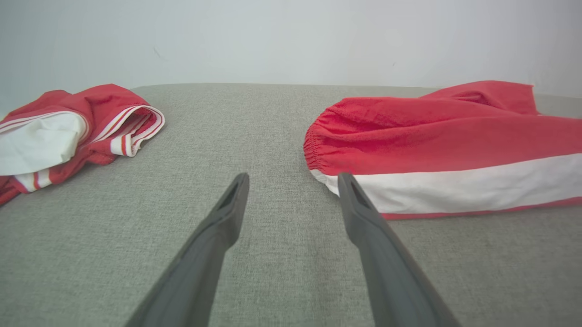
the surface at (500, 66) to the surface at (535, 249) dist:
62.6 cm
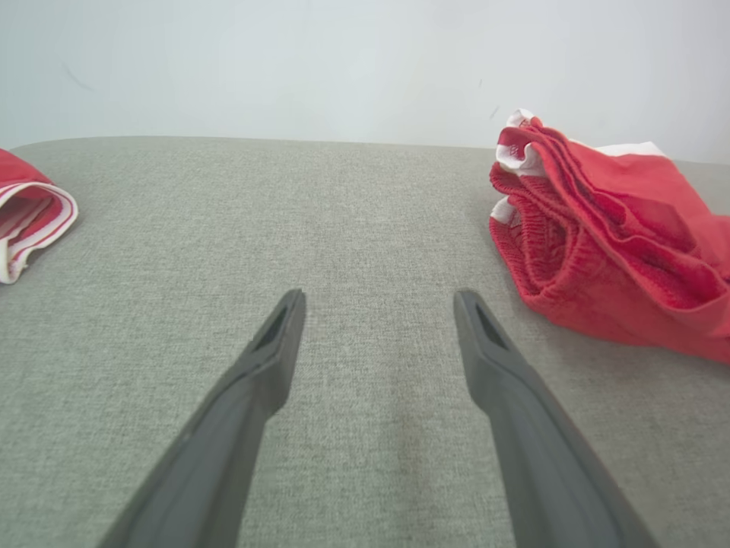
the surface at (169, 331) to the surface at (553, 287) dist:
18.9 cm
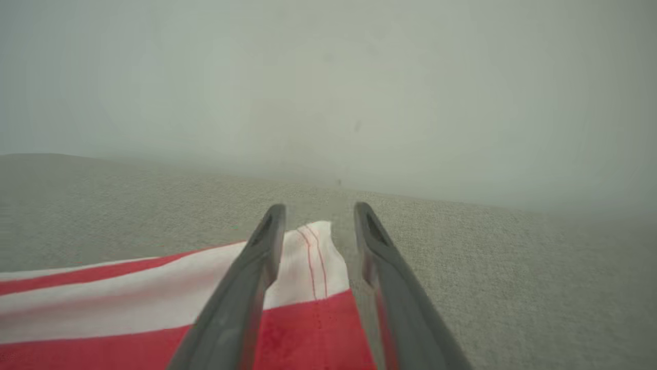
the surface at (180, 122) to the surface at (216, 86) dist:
10.9 cm
